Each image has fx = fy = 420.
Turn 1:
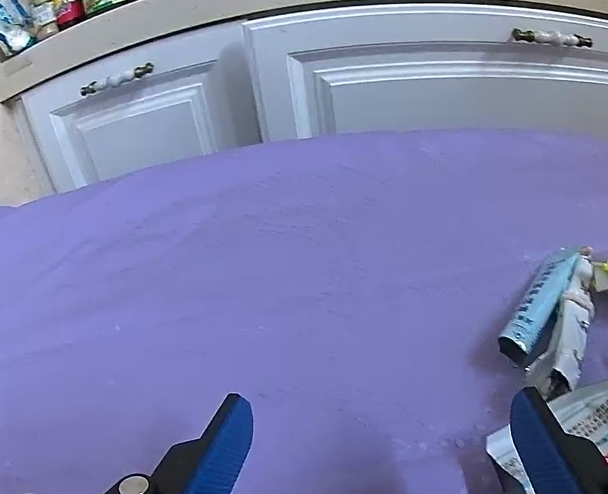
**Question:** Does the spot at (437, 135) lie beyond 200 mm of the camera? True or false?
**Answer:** true

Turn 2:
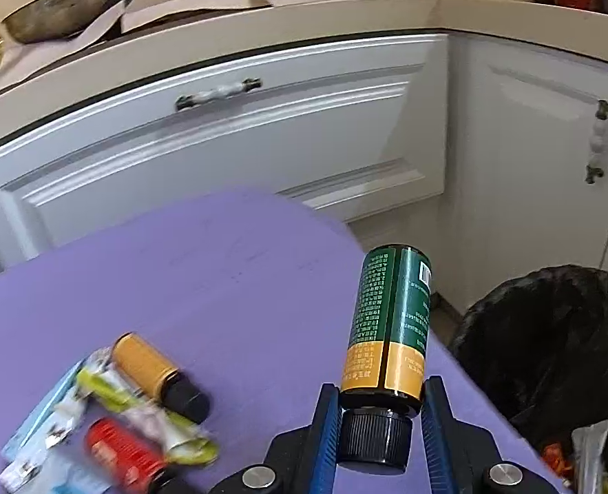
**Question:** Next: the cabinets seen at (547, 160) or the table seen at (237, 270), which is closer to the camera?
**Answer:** table

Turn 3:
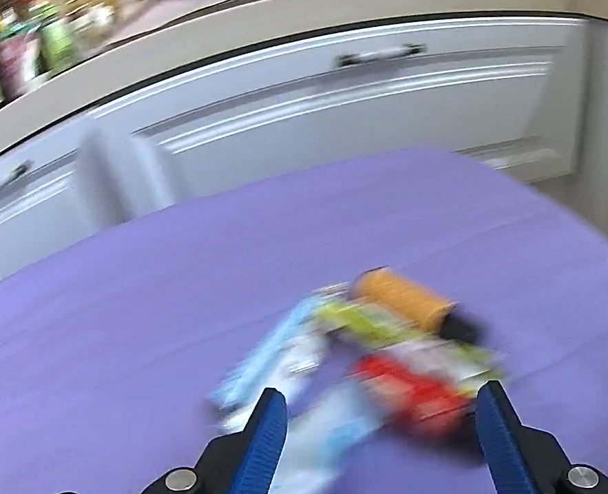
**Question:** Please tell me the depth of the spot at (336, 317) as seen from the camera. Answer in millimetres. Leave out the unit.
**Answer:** 208

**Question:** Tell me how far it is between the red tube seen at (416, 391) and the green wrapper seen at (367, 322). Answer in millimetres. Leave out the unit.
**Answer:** 49

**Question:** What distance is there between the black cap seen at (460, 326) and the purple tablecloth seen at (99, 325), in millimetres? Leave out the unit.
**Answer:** 249

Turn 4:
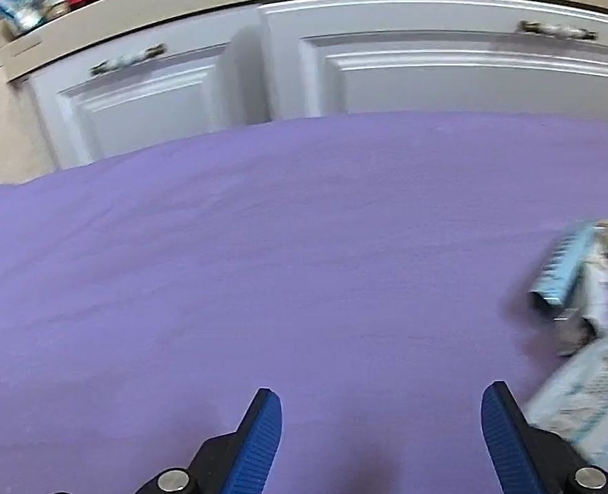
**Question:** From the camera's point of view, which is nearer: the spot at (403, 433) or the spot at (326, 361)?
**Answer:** spot at (403, 433)

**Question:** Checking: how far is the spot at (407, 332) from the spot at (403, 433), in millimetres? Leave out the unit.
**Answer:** 50

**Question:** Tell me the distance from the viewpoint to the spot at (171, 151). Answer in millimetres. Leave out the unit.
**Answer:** 366

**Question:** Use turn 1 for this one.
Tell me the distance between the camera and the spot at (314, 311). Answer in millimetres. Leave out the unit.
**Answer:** 209

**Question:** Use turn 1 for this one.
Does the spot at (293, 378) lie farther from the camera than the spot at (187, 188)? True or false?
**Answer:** false

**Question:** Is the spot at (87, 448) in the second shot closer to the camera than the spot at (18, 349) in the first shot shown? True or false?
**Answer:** true

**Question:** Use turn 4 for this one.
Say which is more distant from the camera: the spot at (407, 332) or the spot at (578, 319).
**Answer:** spot at (407, 332)

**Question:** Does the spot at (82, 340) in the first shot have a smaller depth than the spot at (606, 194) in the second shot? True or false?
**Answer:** true

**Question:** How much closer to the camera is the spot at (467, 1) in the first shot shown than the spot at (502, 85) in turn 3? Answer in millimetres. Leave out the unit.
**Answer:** 120

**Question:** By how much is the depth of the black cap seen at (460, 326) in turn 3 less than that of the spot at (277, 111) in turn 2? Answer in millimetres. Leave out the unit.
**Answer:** 410

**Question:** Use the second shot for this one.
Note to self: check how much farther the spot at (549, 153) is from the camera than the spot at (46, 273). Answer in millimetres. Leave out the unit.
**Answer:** 197

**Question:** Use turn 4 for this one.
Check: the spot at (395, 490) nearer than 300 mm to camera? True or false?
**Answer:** true

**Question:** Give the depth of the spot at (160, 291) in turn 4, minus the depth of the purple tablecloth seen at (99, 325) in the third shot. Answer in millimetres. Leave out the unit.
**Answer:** -60

